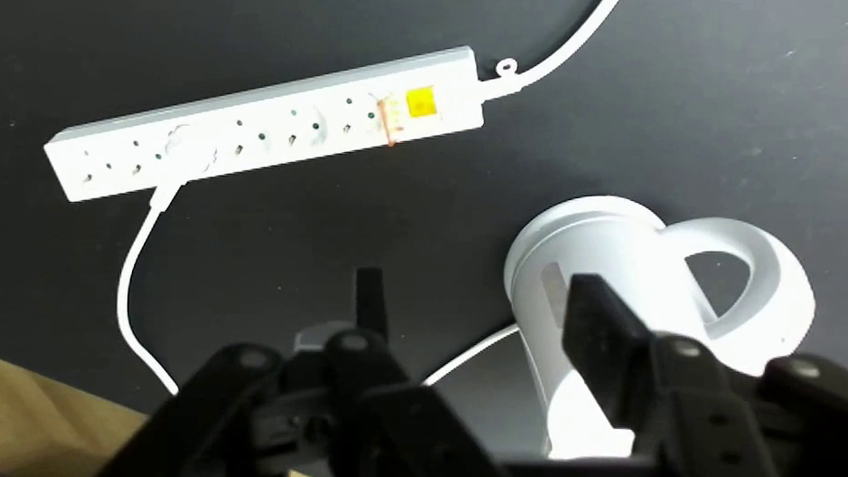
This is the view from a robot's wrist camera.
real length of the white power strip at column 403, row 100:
32.1 centimeters
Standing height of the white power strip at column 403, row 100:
3.9 centimeters
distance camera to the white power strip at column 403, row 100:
46.2 centimeters
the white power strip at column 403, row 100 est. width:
5.6 centimeters
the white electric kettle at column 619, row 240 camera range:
47.3 centimeters
